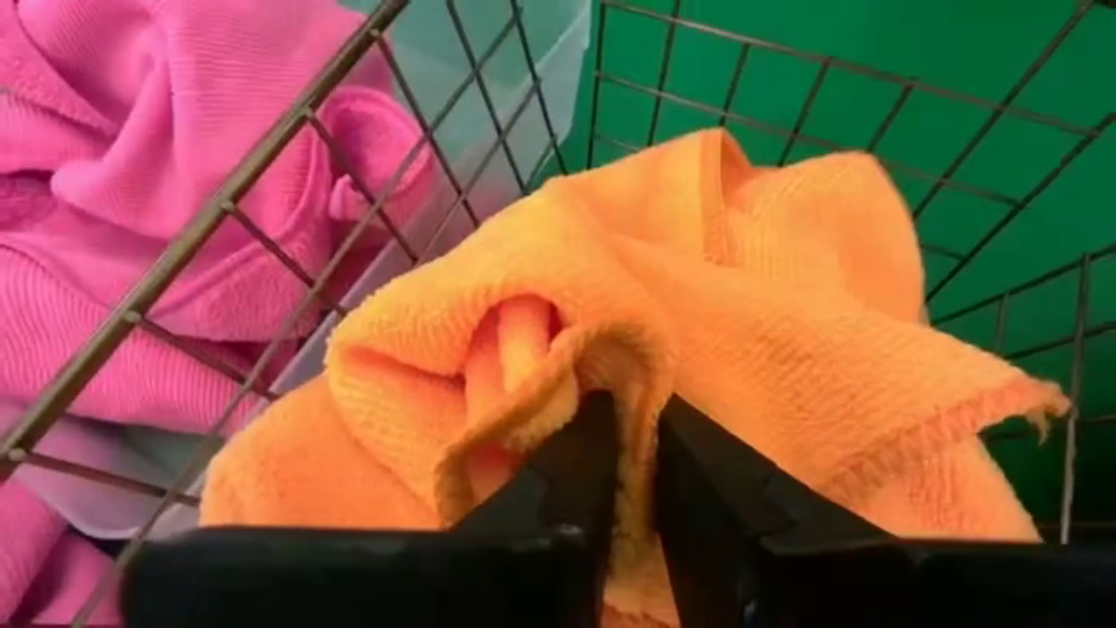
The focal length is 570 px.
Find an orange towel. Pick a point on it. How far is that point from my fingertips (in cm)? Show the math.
Where the fingertips would meet: pixel (615, 418), depth ≈ 11.0 cm
Orange towel: pixel (700, 276), depth ≈ 11.9 cm
Forward = object depth − fingertip depth = 11.9 − 11.0 = 0.9 cm
Right of the fingertips ≈ 1.9 cm
Down from the fingertips ≈ -2.8 cm
Straight-line distance = √(forward² + right² + down²) = √(0.9² + 1.9² + (-2.8)²) = 3.5 cm
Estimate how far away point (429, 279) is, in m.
0.100
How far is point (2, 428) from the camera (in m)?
0.168
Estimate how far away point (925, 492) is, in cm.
10.7
